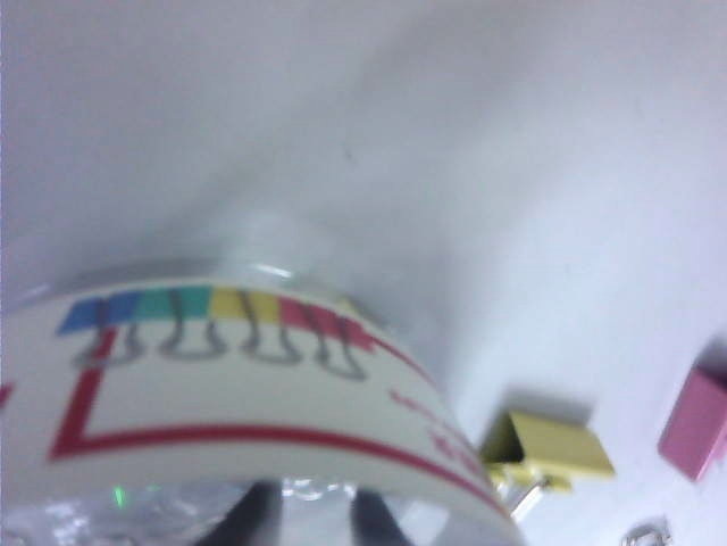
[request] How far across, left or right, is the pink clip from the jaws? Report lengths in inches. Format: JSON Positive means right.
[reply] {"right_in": 3.4}
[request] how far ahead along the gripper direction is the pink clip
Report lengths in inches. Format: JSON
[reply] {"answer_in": 1.0}
